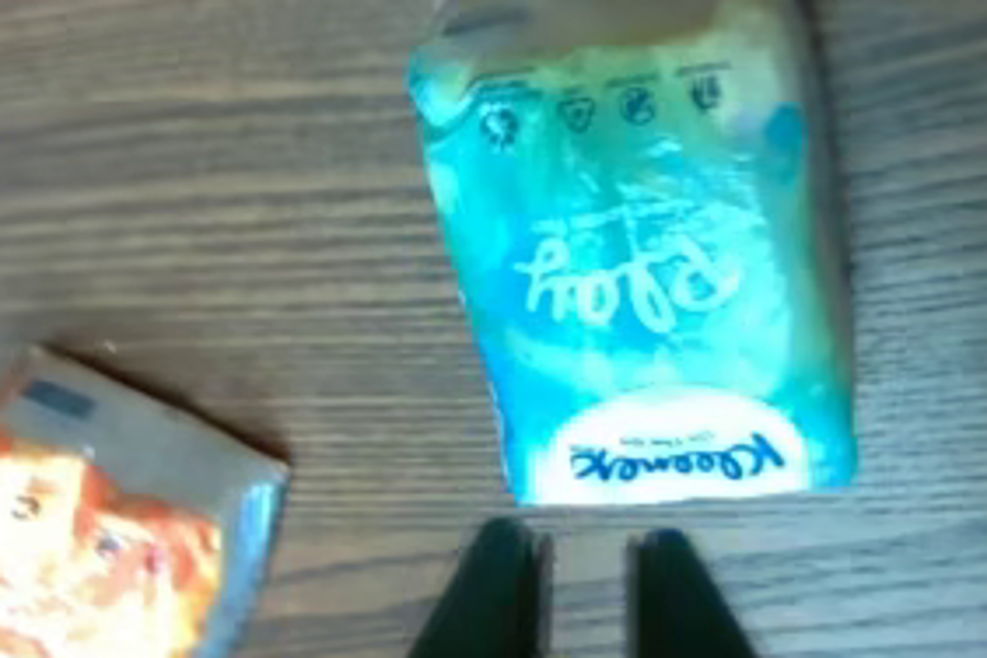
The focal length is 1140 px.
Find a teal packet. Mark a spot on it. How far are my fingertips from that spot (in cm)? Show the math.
Where the fingertips would meet: at (614, 583), depth ≈ 9.5 cm
Teal packet: at (614, 89), depth ≈ 13.4 cm
Ahead = object depth - fingertip depth = 13.4 - 9.5 = 3.9 cm
Right of the fingertips ≈ 0.0 cm
Down from the fingertips ≈ -4.4 cm
Distance = √(ahead² + right² + down²) = √(3.9² + 0.0² + (-4.4)²) = 5.9 cm
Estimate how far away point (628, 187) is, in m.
0.138
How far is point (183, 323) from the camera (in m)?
0.200
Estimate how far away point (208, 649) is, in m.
0.207
